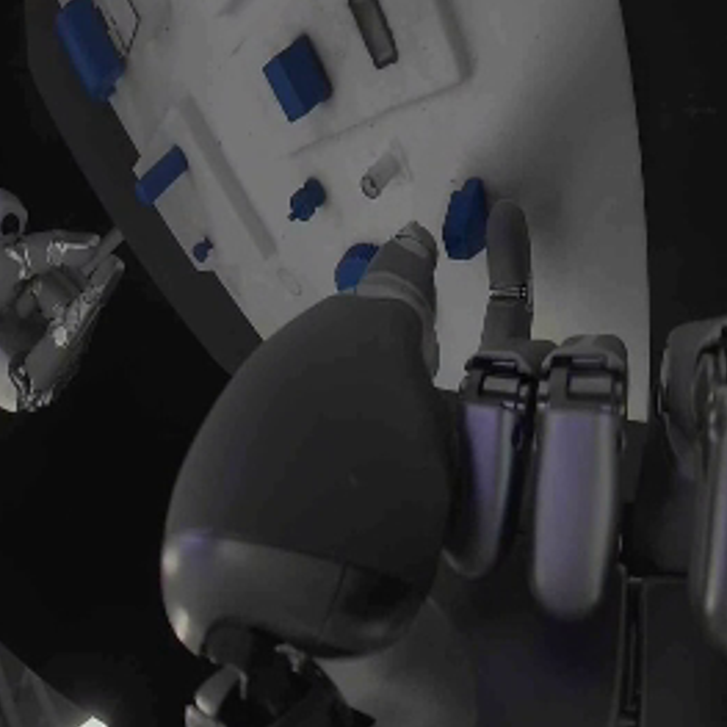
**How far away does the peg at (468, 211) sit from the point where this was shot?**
5.1 in.

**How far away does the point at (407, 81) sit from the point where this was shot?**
4.6 in.

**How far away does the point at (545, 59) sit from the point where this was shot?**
3.6 in.

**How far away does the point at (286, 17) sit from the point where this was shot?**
4.9 in.

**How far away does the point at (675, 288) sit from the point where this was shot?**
4.6 in.

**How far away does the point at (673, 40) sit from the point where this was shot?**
2.6 in.

